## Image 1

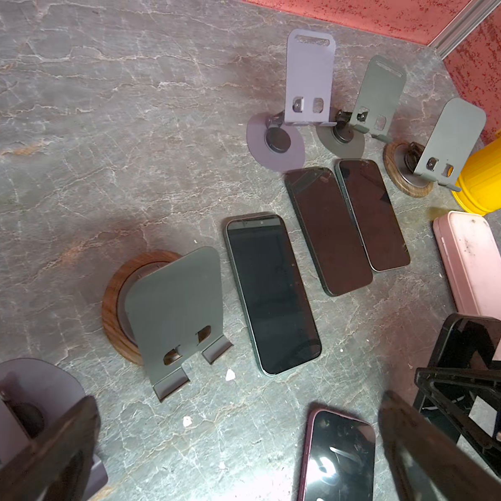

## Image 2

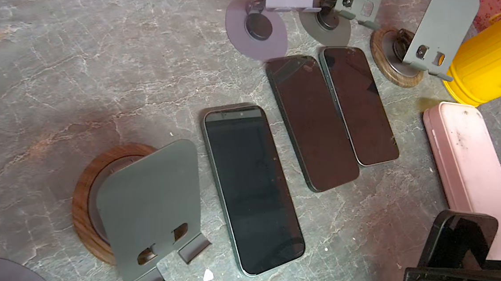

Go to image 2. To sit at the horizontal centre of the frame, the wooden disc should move right.
